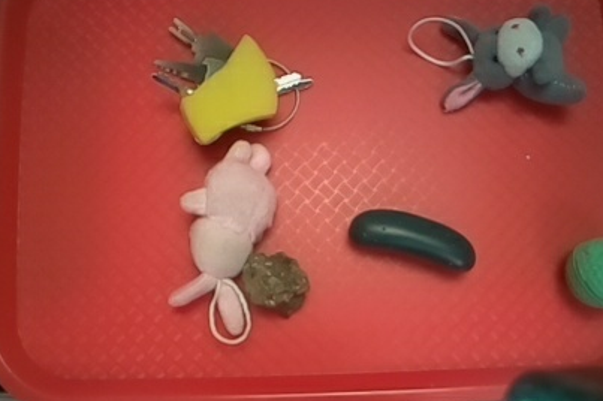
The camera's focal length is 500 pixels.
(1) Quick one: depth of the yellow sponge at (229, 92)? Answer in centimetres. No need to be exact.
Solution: Approximately 28 cm.
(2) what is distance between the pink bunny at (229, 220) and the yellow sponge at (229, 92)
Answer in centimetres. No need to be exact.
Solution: Approximately 7 cm.
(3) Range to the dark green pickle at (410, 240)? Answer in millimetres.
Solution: Approximately 283 mm.
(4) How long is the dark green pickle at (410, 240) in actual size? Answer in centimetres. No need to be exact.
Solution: Approximately 8 cm.
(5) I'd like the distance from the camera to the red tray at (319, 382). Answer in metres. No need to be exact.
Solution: Approximately 0.29 m.
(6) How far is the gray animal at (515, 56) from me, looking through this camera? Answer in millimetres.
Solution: Approximately 286 mm.
